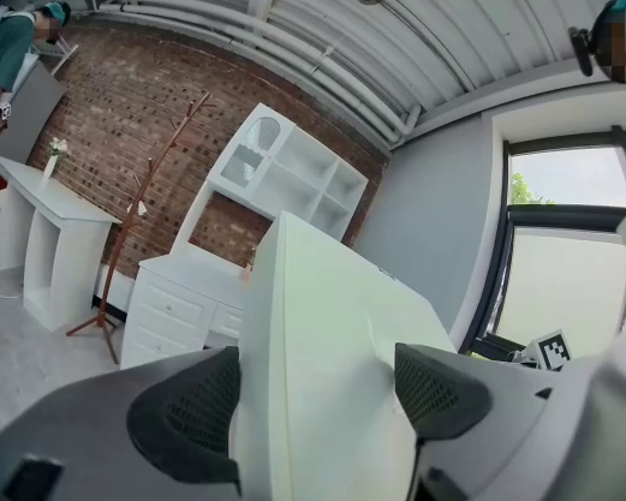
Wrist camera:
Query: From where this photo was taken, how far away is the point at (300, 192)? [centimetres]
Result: About 145.6 cm.
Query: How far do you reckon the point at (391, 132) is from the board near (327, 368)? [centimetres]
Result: About 197.2 cm.
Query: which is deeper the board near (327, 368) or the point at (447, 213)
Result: The point at (447, 213).
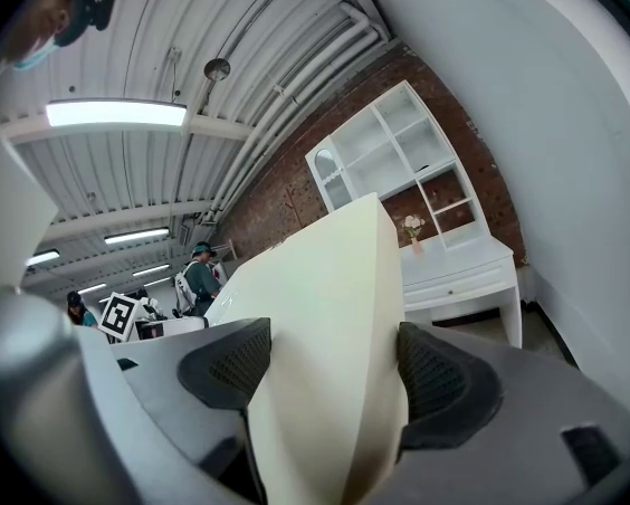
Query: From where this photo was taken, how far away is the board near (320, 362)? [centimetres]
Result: About 7.9 cm.
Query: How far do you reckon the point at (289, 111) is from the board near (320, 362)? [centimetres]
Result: About 203.8 cm.
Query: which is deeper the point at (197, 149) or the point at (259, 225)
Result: The point at (259, 225).
